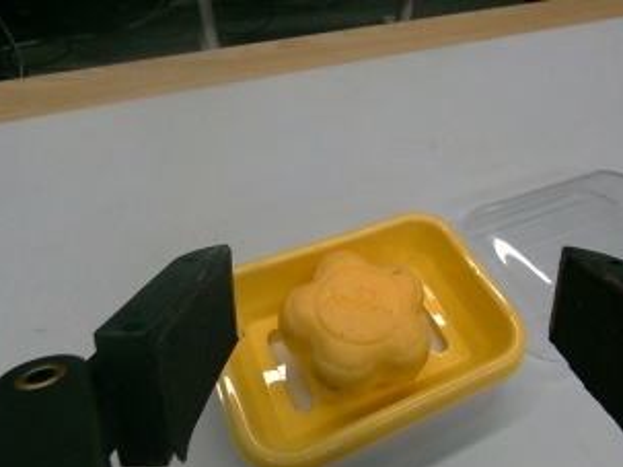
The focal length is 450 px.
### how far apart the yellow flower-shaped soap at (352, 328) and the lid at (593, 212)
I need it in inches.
approx 8.2 inches

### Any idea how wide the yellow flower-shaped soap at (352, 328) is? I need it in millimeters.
Roughly 60 millimeters.

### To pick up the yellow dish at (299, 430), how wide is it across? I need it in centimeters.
That'd be about 8.9 centimeters.

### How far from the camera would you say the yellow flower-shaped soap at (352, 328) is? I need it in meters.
0.176 meters, roughly.

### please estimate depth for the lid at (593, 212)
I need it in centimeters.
Somewhere near 29.6 centimeters.

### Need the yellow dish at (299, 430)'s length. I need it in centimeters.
That's around 12.8 centimeters.

